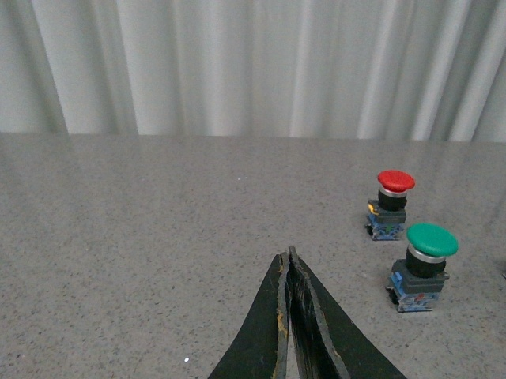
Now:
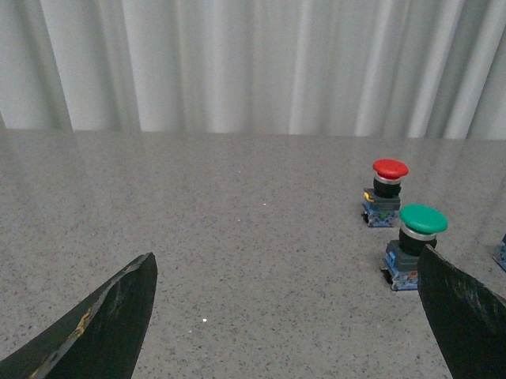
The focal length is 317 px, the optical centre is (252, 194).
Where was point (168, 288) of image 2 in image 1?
[164, 310]
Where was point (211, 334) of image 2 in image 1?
[209, 363]
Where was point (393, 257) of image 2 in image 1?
[399, 278]
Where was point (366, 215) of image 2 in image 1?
[370, 227]
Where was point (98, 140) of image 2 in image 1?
[94, 144]
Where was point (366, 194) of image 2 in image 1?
[370, 206]
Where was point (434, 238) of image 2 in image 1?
[443, 260]
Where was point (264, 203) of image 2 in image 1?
[264, 214]
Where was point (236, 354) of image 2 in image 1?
out of view
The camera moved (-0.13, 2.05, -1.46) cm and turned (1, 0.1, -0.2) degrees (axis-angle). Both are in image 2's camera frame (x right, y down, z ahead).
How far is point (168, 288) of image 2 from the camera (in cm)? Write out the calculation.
In image 1: (164, 310)
Lens distortion: small
With the camera's turn undone = (164, 310) rotated by (-1, -0.1, 0.2) degrees = (162, 316)
Shift in y = 316 - 288 = 28 px
Pixels from centre = 316 - 194 = 122 px
Depth = (focal length * move down - pixels from centre * move ahead) / shift = (317 * 2.05 - 122 * (-1.46)) / 28 = (649.85 - (-178.12)) / 28 = 827.97 / 28 = 29.6 cm
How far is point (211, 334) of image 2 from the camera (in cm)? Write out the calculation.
In image 1: (209, 363)
Lens distortion: small
With the camera's turn undone = (209, 363) rotated by (-1, -0.1, 0.2) degrees = (207, 370)
Shift in y = 370 - 334 = 36 px
Pixels from centre = 370 - 194 = 176 px
Depth = (focal length * move down - pixels from centre * move ahead) / shift = (317 * 2.05 - 176 * (-1.46)) / 36 = (649.85 - (-256.96)) / 36 = 906.81 / 36 = 25.2 cm
